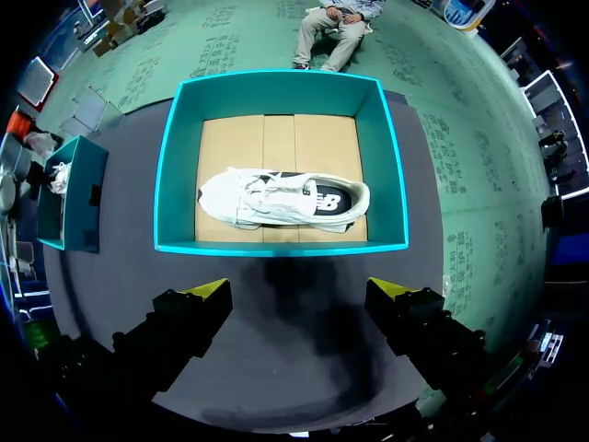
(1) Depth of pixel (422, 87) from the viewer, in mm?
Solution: Roughly 1430 millimeters from the viewpoint.
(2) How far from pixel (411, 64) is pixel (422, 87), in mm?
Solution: approx 391 millimeters
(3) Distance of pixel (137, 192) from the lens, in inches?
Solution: It's 14.1 inches away.
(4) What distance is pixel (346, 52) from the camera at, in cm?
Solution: 103.6 centimeters from the camera.
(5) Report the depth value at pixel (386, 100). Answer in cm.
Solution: Its depth is about 44.2 centimeters.
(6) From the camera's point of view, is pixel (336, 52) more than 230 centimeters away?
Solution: No
